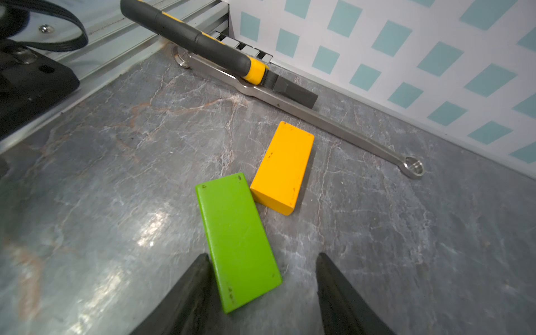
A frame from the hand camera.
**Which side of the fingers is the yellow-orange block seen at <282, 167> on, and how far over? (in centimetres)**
Right 1.2 cm.

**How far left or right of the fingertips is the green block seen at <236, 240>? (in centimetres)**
Left 1.4 cm.

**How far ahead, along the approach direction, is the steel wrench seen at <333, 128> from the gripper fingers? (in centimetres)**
9.7 cm.

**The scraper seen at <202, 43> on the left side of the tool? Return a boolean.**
True

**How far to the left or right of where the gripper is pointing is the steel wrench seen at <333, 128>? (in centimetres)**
Right 6.0 cm.

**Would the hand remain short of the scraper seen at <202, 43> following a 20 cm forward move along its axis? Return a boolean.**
False

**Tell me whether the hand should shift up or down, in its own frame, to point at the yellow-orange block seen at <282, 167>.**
Up.

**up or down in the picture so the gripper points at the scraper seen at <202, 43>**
Up.

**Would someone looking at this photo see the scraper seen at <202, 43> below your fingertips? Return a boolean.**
False.

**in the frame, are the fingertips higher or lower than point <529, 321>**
Higher.

